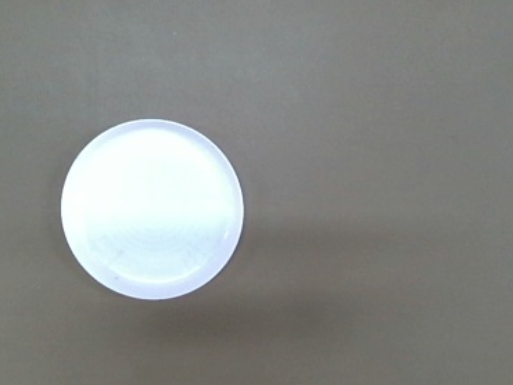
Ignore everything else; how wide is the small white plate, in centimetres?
18.5 cm
